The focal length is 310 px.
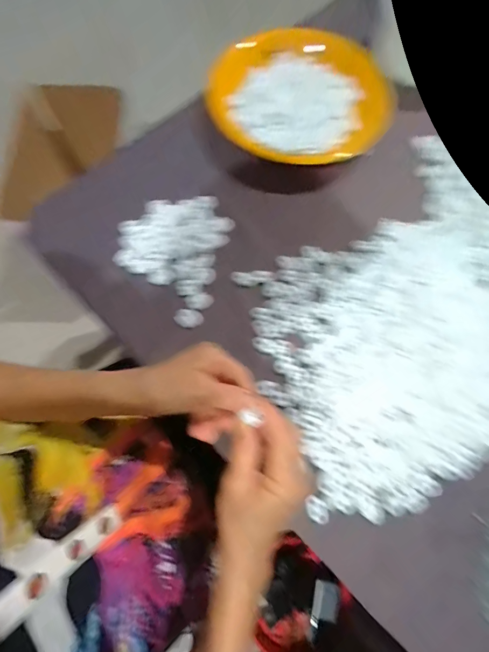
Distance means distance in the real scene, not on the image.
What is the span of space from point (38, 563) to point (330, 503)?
0.829 ft

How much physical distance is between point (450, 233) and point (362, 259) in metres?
0.13

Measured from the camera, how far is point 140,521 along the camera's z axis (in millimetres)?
264

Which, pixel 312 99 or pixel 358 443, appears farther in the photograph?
pixel 312 99

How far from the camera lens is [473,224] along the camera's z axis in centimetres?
40.3

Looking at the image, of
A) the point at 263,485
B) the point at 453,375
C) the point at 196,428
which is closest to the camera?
the point at 263,485

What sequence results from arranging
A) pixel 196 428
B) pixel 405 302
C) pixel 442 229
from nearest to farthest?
pixel 196 428 < pixel 405 302 < pixel 442 229

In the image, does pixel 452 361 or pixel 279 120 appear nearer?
pixel 452 361

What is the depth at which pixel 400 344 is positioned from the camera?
0.33m

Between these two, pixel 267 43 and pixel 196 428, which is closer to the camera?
pixel 196 428

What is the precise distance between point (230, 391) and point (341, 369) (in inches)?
5.83

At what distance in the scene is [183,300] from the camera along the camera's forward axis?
1.235 ft

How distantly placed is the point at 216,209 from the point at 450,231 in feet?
1.02

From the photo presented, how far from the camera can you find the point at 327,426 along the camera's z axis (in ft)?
1.09

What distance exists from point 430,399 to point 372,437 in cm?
7.2

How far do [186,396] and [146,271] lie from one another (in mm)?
201

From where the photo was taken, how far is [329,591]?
703 mm

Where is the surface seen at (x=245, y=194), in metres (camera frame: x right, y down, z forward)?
(0.002, -0.177, 0.413)

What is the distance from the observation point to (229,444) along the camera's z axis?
0.26m

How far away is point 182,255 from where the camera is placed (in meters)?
0.39

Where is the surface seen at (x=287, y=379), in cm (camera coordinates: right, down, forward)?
(5.0, 6.2, 35.3)

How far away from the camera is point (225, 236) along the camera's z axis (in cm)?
39.9

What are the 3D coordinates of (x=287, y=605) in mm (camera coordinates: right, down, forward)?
(100, 652, 715)
